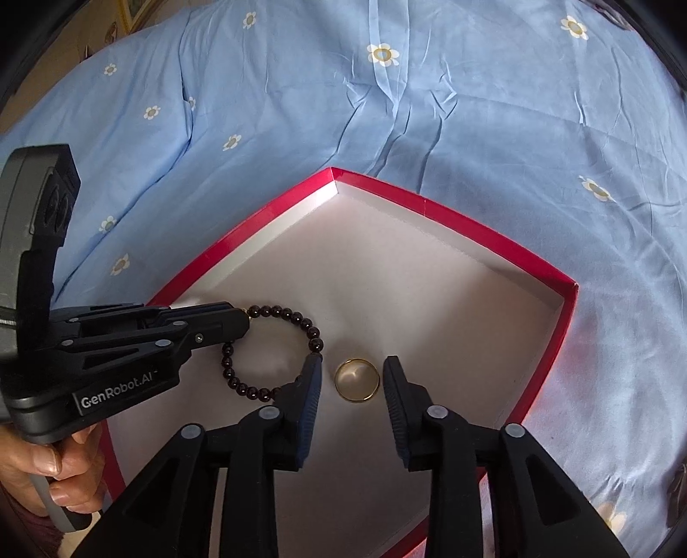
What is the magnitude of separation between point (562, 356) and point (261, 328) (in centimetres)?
18.4

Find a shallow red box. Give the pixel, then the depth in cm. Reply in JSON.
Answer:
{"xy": [451, 219], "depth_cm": 16.0}

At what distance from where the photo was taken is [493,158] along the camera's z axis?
0.726ft

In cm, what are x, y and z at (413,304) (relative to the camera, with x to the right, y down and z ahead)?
(3.7, 0.6, 15.1)

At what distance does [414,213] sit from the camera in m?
0.181

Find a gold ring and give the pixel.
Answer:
(359, 398)

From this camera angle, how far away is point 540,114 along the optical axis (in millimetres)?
210

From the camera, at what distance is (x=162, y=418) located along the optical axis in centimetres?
12.8

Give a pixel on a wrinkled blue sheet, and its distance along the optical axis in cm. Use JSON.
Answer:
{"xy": [472, 107], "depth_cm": 25.2}

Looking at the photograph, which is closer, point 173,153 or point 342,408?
point 342,408

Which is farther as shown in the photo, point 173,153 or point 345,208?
point 173,153

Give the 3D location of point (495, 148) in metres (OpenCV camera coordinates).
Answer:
(0.166, -0.165, 0.231)

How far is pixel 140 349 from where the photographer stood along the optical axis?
80mm

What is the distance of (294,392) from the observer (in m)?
0.091

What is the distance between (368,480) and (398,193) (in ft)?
0.592

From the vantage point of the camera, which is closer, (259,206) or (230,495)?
(230,495)

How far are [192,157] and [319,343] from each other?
1.931 feet

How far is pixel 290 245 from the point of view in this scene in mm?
199

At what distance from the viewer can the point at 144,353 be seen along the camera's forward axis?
0.078 meters

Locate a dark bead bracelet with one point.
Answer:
(301, 322)

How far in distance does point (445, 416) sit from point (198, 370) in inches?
5.78
